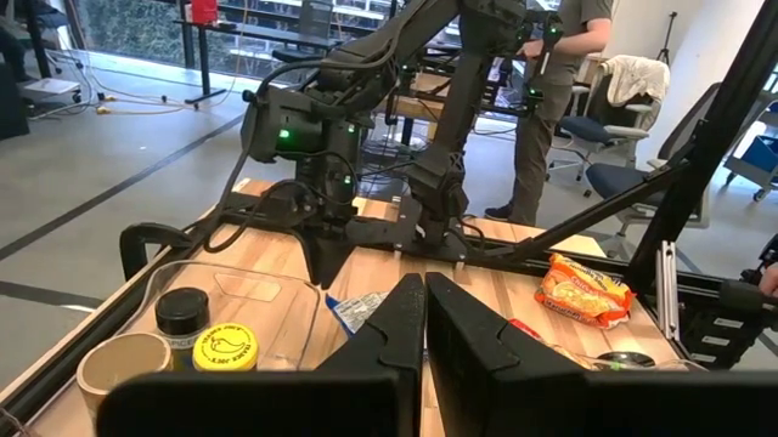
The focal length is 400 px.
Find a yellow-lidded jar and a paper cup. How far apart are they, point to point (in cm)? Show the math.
Yellow-lidded jar: at (225, 352), depth ≈ 30.9 cm
Paper cup: at (130, 356), depth ≈ 29.6 cm
Offset across the image ≈ 6.8 cm
Depth offset = 30.9 - 29.6 = 1.3 cm
Distance = √(offset across the image² + depth offset²) = √(6.8² + 1.3²) = 6.9 cm
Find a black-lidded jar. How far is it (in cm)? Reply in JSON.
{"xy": [182, 313], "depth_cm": 34.4}
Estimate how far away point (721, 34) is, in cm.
368.6
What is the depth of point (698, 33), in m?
3.88
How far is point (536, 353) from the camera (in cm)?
6.3
